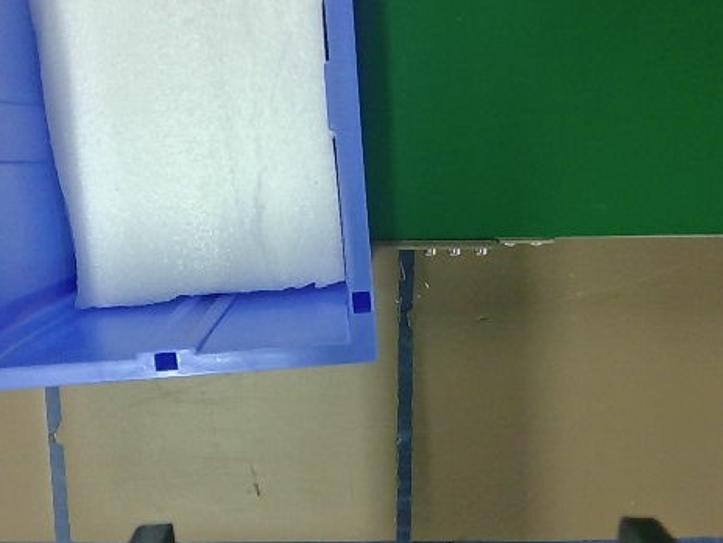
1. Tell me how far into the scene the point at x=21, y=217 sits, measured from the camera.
38.3 centimetres
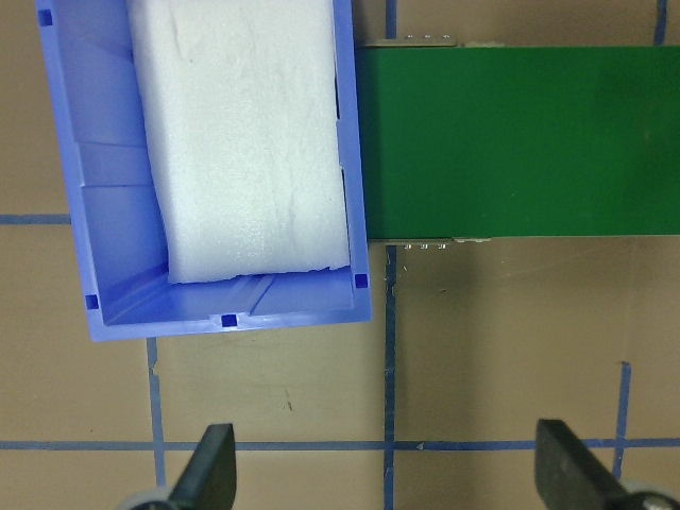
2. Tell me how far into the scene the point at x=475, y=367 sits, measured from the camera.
49.4 centimetres
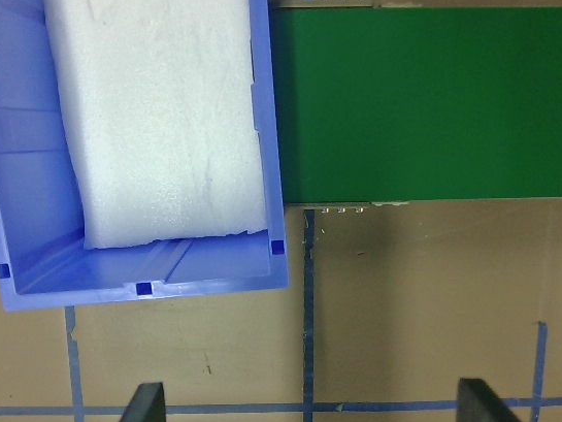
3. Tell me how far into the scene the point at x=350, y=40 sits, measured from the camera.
36.8 centimetres
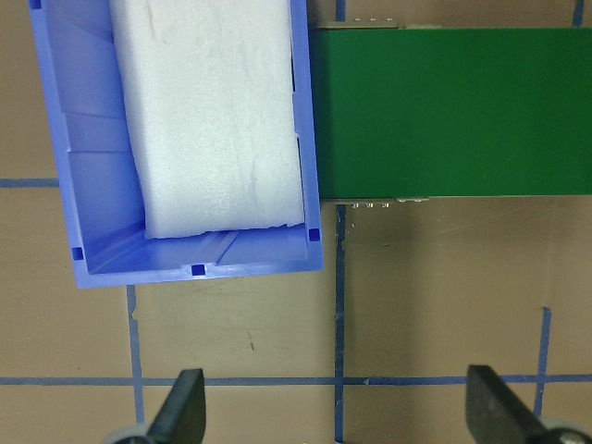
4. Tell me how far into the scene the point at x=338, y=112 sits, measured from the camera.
38.3 centimetres
